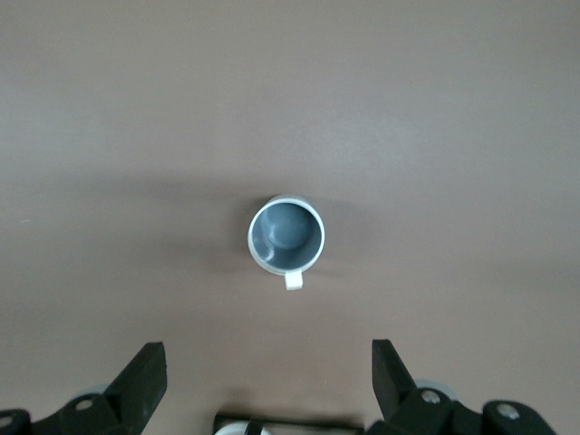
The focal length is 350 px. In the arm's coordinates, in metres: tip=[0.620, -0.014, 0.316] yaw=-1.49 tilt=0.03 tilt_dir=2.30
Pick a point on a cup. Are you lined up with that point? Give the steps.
Cup: pixel (286, 228)
Going straight down, the gripper lands at: (288, 231)
Error right in the image ≈ -0.002 m
Error up in the image ≈ 0.003 m
Image right, in the arm's axes = (cos(yaw), sin(yaw)) = (cos(-1.49), sin(-1.49)) = (0.081, -0.997)
Image up, in the arm's axes = (-sin(yaw), cos(yaw)) = (0.997, 0.081)
Move = error right × image right + error up × image up = -0.002 × (0.081, -0.997) + 0.003 × (0.997, 0.081) = (0.003, 0.002) m
Target = tip + move = (0.620, -0.014) + (0.003, 0.002) = (0.623, -0.012) m
Distance to move = √(0.003² + 0.002²) = 0.004 m
Lined up (within 0.02 m)? 0.004 < 0.02, so yes
